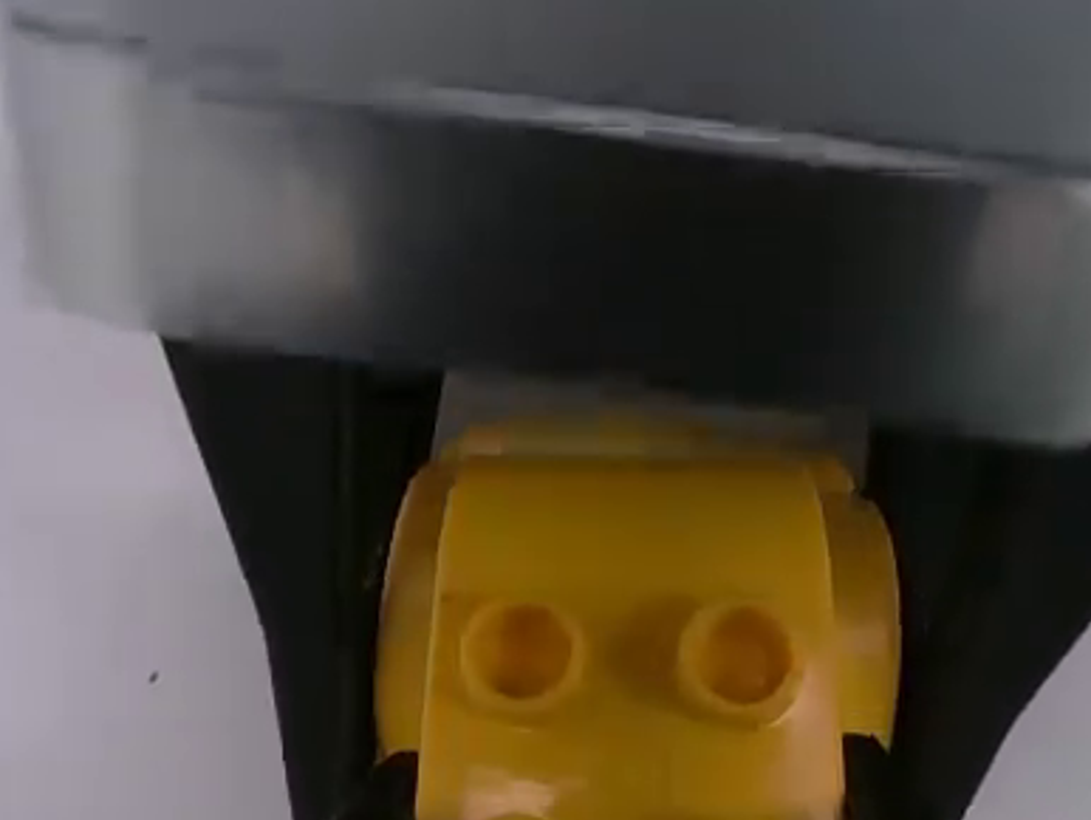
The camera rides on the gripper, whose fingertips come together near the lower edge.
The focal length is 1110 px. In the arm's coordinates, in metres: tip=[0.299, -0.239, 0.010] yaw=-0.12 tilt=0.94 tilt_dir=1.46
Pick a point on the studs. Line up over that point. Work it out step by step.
Studs: at (739, 663)
Where the gripper would land: (629, 809)
Error right in the image ≈ 0.009 m
Error up in the image ≈ 0.008 m
Image right, in the arm's axes = (cos(yaw), sin(yaw)) = (cos(-0.12), sin(-0.12)) = (0.993, -0.120)
Image up, in the arm's axes = (-sin(yaw), cos(yaw)) = (0.120, 0.993)
Move = error right × image right + error up × image up = 0.009 × (0.993, -0.120) + 0.008 × (0.120, 0.993) = (0.010, 0.007) m
Target = tip + move = (0.299, -0.239) + (0.010, 0.007) = (0.309, -0.232) m
Distance to move = √(0.010² + 0.007²) = 0.012 m
Lined up already (within 0.02 m)? 0.012 < 0.02, so yes
